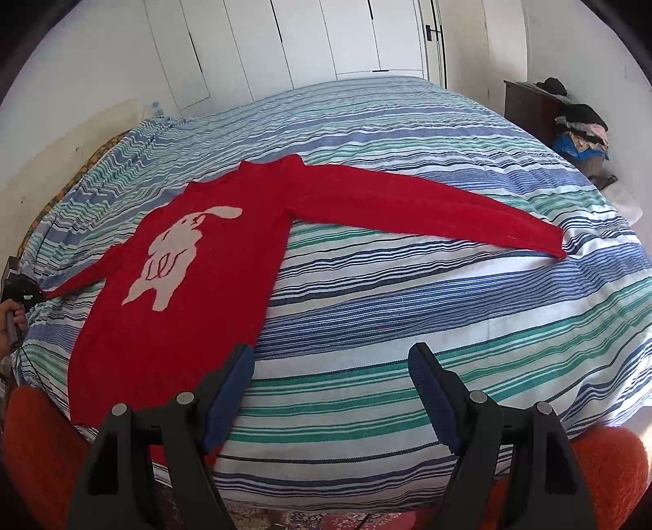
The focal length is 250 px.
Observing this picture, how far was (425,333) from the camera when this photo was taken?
0.538ft

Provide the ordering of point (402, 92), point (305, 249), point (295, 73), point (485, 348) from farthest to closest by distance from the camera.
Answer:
point (295, 73) > point (402, 92) > point (305, 249) > point (485, 348)

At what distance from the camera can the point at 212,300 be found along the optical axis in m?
0.224

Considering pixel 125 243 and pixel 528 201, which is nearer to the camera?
pixel 528 201

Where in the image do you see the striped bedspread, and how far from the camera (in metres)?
[407, 326], 0.171 metres

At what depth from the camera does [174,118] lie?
1157 millimetres

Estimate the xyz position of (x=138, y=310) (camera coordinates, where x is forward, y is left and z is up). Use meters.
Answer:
(0.238, 0.232, -0.037)

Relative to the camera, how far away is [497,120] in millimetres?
454

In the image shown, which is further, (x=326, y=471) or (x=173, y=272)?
(x=173, y=272)

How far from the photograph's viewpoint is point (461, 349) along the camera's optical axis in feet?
0.485

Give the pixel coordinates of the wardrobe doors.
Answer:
[306,41]

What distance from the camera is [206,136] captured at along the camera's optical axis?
0.868 m

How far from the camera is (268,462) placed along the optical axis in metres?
0.125

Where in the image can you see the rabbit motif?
(179, 253)

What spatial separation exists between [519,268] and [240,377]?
0.235 m

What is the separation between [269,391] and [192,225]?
30.3 centimetres

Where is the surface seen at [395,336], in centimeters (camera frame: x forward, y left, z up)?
(16.9, -4.6, -3.9)

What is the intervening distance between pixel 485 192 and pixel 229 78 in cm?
240.6

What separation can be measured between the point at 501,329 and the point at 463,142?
385mm

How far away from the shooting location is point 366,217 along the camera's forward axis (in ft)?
0.862
